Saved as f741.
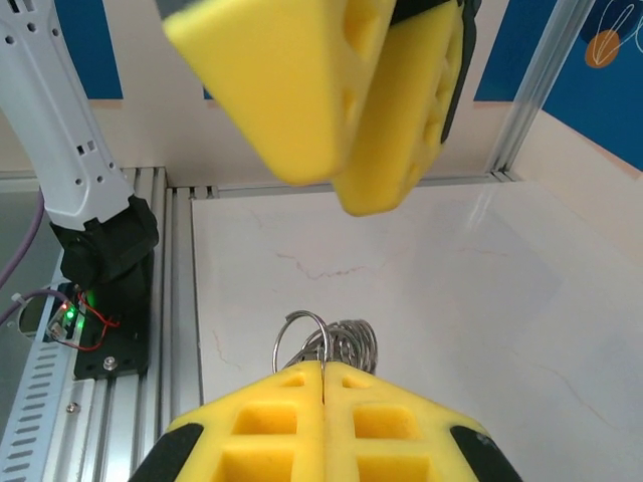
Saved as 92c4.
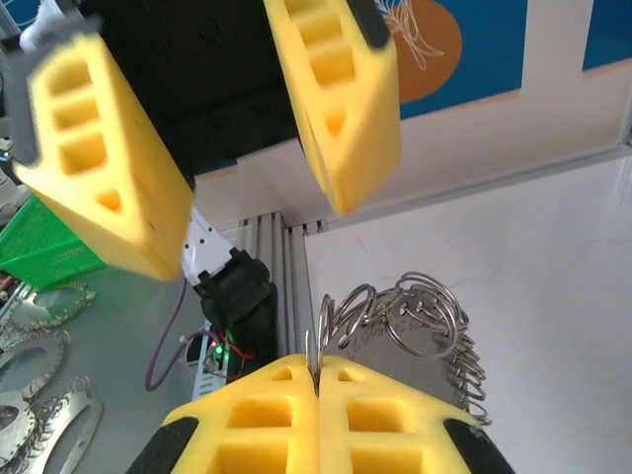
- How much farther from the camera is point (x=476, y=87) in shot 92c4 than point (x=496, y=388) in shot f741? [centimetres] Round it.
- 24 centimeters.
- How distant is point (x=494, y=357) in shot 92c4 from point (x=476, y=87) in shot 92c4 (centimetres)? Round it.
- 48 centimeters.
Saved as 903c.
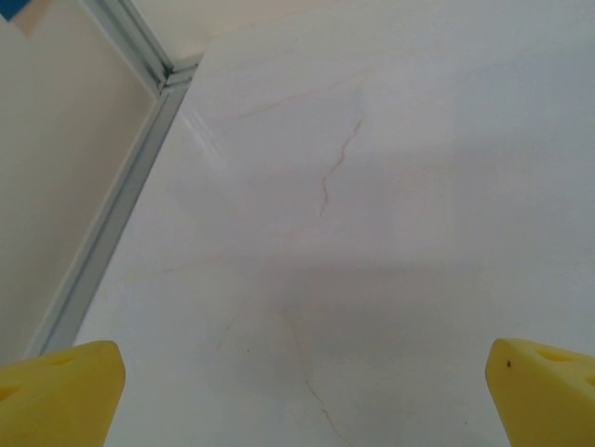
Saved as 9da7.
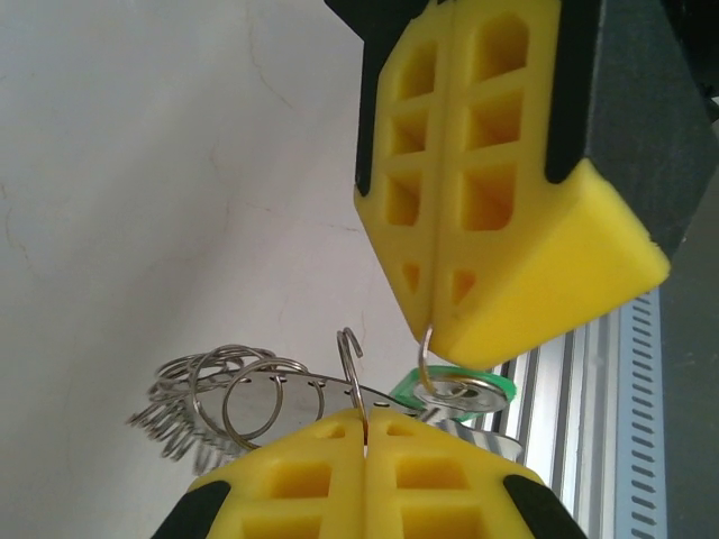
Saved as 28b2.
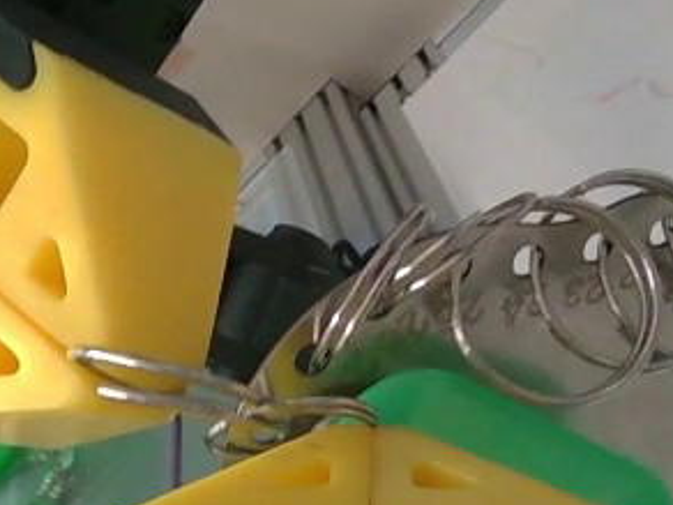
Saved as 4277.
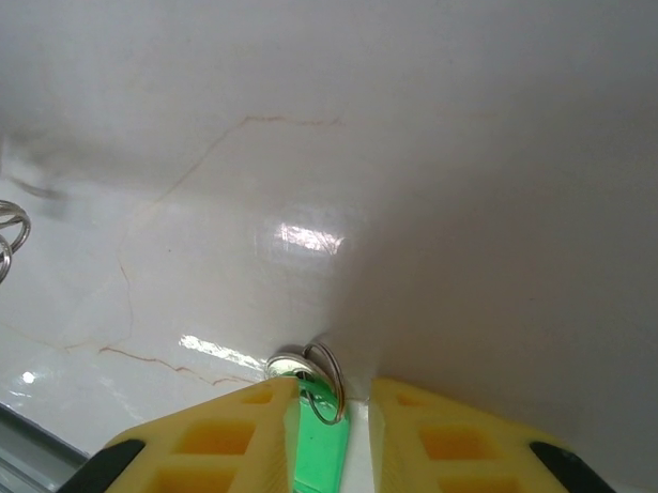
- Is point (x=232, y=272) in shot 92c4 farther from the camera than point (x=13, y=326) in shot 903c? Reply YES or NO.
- YES.
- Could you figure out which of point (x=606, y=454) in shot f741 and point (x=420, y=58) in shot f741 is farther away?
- Point (x=606, y=454) in shot f741.
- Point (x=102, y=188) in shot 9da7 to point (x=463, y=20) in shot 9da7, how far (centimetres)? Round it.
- 38 centimeters.
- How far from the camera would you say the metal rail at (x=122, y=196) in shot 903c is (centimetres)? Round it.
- 38 centimeters.
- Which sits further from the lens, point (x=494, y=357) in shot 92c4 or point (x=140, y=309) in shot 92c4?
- Point (x=140, y=309) in shot 92c4.
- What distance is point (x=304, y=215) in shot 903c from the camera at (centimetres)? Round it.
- 26 centimeters.
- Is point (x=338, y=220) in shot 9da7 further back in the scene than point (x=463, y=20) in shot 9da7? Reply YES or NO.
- YES.
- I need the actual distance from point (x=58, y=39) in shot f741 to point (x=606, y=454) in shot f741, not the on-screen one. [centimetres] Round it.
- 63 centimeters.
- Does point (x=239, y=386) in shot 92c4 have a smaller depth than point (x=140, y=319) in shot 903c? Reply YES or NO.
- YES.
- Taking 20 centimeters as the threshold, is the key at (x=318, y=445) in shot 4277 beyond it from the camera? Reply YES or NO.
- NO.
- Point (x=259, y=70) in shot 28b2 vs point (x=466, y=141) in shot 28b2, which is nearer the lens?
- Point (x=466, y=141) in shot 28b2.
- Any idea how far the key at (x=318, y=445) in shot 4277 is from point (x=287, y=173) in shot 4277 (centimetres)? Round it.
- 7 centimeters.
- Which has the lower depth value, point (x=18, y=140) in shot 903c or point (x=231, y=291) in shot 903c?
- Point (x=231, y=291) in shot 903c.
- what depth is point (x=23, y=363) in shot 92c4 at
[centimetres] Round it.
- 64 centimeters.
